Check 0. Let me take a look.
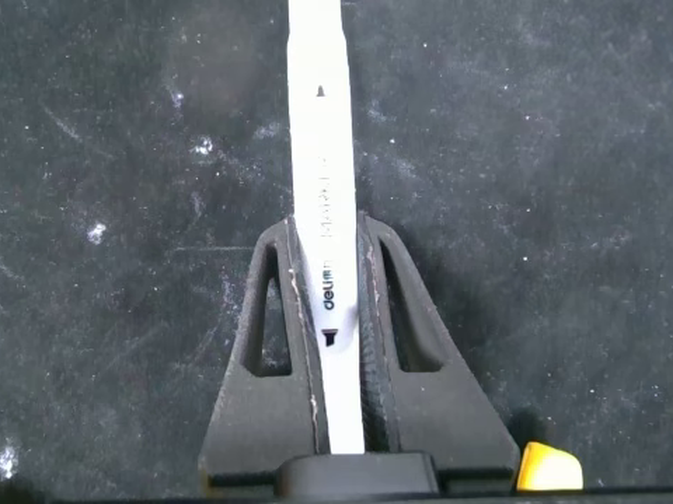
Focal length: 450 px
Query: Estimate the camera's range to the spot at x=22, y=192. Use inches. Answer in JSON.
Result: {"result_in": 4.5}
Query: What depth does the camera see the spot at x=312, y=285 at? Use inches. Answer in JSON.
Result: {"result_in": 4.2}
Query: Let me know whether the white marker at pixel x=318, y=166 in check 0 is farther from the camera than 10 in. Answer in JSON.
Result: {"result": false}
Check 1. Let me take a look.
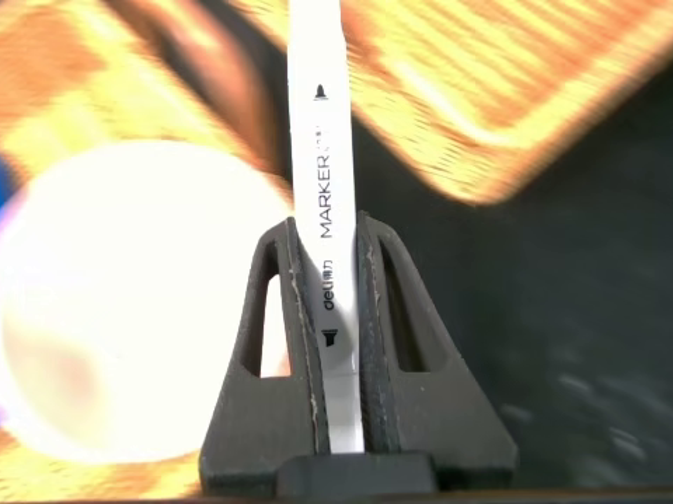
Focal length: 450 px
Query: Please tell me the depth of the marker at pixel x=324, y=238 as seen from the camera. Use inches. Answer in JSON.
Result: {"result_in": 4.2}
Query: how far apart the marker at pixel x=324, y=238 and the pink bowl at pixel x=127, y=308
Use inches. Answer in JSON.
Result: {"result_in": 7.5}
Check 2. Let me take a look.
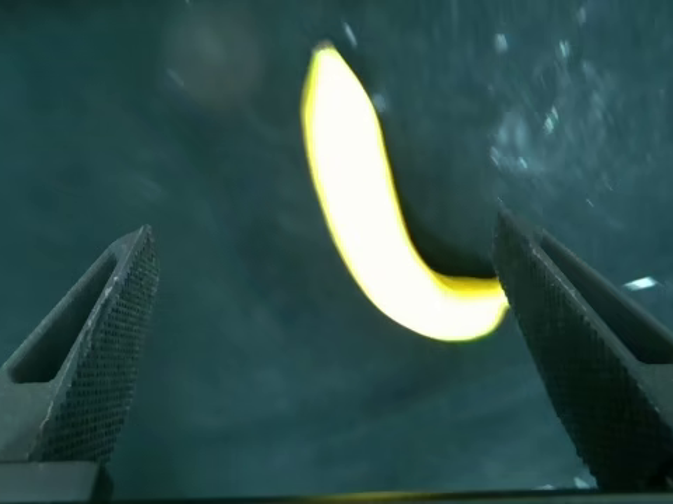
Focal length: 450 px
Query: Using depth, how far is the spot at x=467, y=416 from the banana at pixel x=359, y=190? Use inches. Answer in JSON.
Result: {"result_in": 8.3}
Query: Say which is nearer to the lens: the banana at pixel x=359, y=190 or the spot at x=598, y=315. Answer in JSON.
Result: {"result": "spot at x=598, y=315"}
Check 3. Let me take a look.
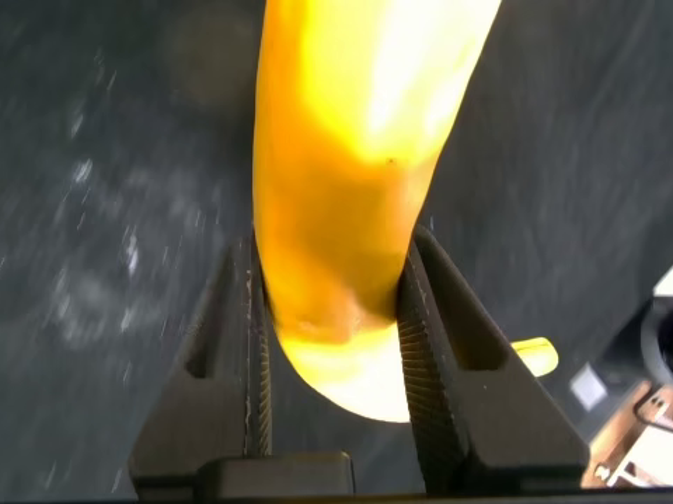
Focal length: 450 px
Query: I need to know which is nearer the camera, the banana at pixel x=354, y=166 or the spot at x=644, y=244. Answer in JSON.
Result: {"result": "banana at pixel x=354, y=166"}
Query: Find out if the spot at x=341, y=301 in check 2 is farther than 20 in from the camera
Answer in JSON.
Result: {"result": false}
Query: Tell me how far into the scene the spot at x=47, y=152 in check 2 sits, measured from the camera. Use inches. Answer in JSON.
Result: {"result_in": 7.5}
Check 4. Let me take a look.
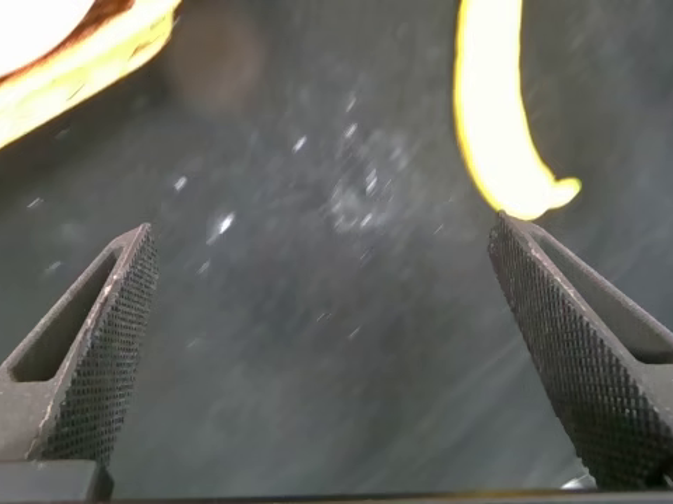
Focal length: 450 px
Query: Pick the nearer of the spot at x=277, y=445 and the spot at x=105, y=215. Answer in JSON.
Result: {"result": "spot at x=105, y=215"}
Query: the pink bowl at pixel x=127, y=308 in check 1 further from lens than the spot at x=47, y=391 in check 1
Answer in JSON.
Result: {"result": true}
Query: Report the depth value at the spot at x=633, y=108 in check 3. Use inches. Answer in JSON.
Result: {"result_in": 13.2}
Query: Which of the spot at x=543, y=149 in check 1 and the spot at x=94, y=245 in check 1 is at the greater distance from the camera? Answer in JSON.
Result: {"result": "spot at x=543, y=149 in check 1"}
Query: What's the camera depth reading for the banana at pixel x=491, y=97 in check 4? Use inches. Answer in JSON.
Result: {"result_in": 12.4}
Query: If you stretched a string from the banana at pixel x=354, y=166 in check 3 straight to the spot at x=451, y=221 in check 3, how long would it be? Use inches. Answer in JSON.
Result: {"result_in": 7.7}
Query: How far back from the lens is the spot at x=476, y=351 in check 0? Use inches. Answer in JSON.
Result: {"result_in": 5.1}
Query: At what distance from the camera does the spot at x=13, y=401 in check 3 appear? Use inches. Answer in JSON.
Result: {"result_in": 5.9}
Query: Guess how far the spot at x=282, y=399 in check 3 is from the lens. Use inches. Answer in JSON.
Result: {"result_in": 8.9}
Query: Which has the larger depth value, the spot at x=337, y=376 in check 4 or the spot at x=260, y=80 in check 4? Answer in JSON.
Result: {"result": "spot at x=337, y=376 in check 4"}
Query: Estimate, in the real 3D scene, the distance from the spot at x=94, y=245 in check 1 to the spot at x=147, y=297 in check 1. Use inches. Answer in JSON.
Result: {"result_in": 1.7}
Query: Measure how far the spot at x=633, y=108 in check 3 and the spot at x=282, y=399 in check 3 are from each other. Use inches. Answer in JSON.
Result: {"result_in": 12.2}
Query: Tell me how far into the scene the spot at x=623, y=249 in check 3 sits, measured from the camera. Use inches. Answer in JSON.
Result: {"result_in": 15.2}
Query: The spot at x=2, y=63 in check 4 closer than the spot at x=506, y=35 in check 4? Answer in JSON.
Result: {"result": true}
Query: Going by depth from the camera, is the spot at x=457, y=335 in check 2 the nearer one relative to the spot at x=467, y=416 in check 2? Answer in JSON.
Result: {"result": true}
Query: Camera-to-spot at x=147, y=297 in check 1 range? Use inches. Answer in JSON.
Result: {"result_in": 10.0}
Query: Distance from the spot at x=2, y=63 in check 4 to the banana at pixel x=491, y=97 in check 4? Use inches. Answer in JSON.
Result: {"result_in": 11.0}
